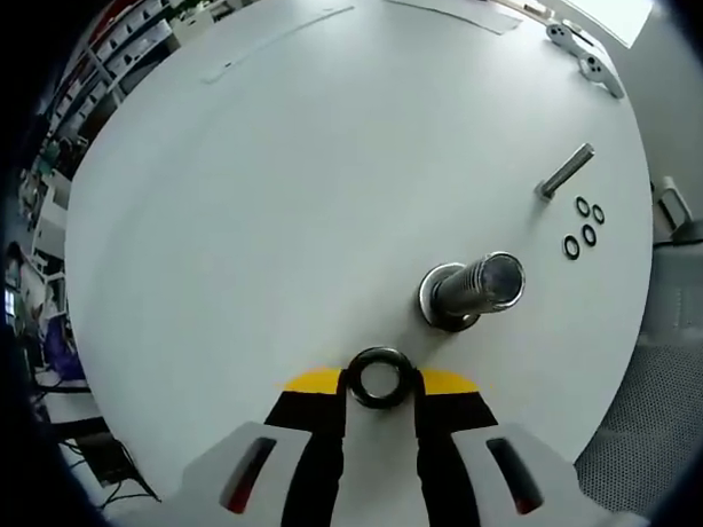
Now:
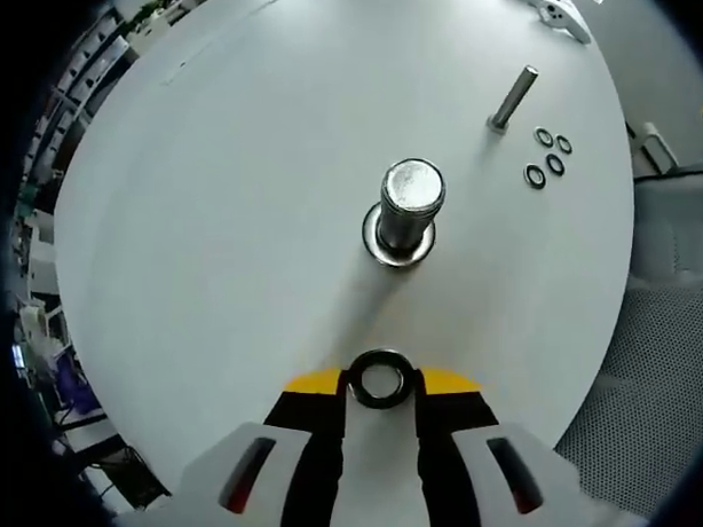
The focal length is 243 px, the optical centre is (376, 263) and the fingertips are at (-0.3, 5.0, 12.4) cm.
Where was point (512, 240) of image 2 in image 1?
[544, 308]
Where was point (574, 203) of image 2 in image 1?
[600, 274]
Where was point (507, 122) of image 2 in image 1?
[554, 191]
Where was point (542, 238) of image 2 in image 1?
[569, 307]
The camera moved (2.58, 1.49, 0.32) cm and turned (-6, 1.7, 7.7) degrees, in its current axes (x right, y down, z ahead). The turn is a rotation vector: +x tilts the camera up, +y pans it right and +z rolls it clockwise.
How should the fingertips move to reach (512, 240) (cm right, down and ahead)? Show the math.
In image 1: (544, 308)
Lens distortion: too large to triangulate
Depth ≈ 13.1 cm
Right of the camera ≈ 8.3 cm
Down from the camera ≈ -1.4 cm
From the fingertips = (right, down, depth) - fingertips = (8.3, -1.4, 13.1) - (-0.3, 5.0, 12.4) = (8.6, -6.4, 0.7) cm
Between the fingers? no
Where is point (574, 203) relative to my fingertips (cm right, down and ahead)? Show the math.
In image 1: (600, 274)
Lens distortion: too large to triangulate
Depth ≈ 13.4 cm
Right of the camera ≈ 15.0 cm
Down from the camera ≈ -4.6 cm
From the fingertips = (right, down, depth) - fingertips = (15.0, -4.6, 13.4) - (-0.3, 5.0, 12.4) = (15.3, -9.6, 1.0) cm
Between the fingers? no
